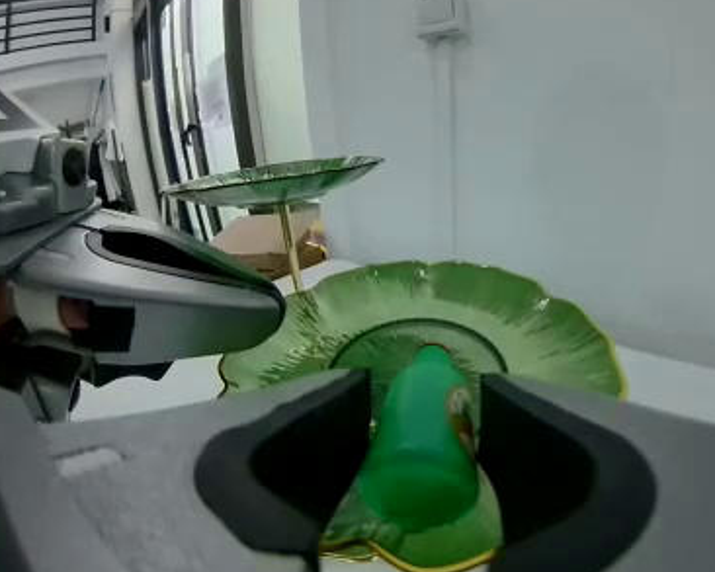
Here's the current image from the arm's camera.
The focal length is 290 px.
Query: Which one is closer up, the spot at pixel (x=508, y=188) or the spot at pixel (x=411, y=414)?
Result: spot at pixel (x=411, y=414)
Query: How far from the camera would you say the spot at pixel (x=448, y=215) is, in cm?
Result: 54.8
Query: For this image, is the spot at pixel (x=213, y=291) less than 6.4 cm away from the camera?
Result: no
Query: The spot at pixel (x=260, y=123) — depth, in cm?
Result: 141.5
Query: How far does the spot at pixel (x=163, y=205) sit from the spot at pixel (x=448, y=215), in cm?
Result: 396.2
